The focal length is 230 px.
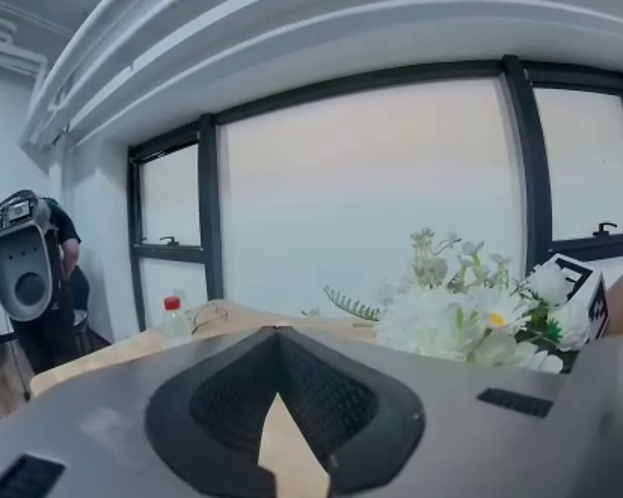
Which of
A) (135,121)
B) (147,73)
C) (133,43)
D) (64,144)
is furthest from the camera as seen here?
(64,144)

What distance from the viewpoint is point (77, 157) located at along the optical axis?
1258mm

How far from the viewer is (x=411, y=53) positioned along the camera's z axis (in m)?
0.740

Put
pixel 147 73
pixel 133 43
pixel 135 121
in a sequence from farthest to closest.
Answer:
1. pixel 135 121
2. pixel 147 73
3. pixel 133 43

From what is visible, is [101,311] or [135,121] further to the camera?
[101,311]

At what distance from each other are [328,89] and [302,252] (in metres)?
0.821

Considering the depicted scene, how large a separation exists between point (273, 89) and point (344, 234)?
80.8 cm

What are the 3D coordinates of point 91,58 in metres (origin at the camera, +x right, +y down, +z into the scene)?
(-1.108, -0.972, 0.586)

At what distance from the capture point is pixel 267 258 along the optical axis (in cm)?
122.4

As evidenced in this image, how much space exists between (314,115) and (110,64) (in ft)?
3.658

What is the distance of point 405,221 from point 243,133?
3.196 feet

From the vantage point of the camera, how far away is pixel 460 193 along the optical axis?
3.032 ft

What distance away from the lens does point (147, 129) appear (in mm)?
1148

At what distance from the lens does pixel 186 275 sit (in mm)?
1411

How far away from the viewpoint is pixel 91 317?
4.779 feet

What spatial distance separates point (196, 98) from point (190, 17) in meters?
0.425

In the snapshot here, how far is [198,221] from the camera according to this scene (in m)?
1.336

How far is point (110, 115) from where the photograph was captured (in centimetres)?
106.7

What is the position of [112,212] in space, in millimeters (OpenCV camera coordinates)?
(-1484, -241, 1306)

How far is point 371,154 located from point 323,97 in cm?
38.1

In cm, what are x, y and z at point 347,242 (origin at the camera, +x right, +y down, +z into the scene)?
(17.1, -3.1, 109.1)

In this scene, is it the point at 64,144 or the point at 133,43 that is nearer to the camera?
the point at 133,43

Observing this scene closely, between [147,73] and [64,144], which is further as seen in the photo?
[64,144]
